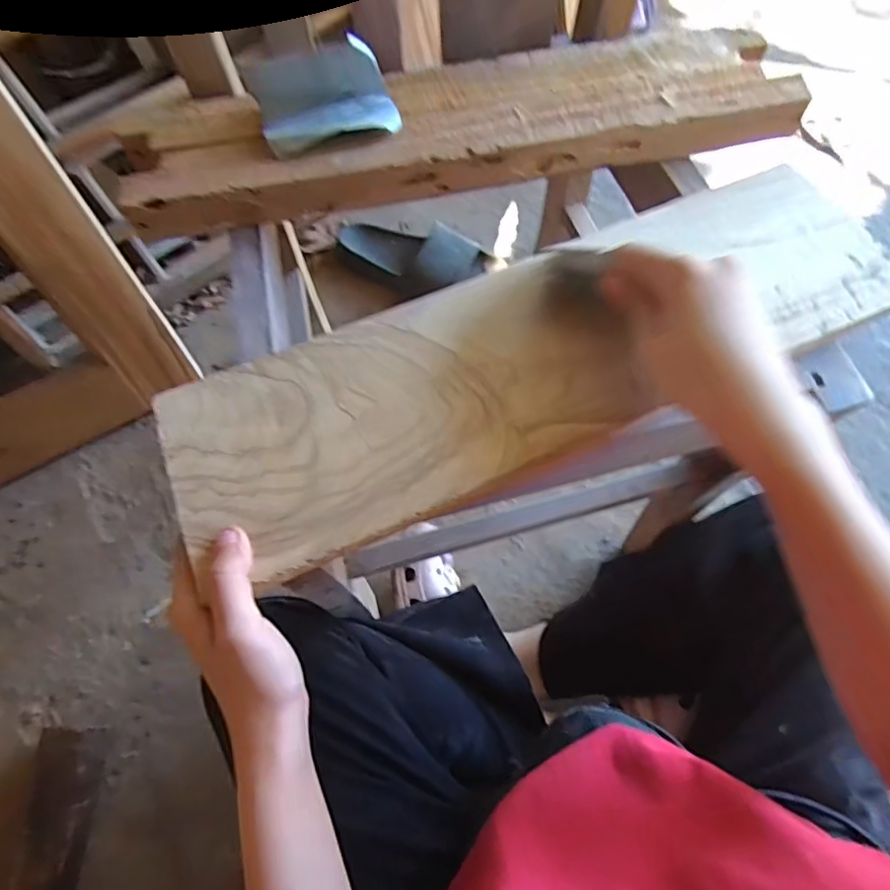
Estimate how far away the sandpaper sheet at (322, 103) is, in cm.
39.3
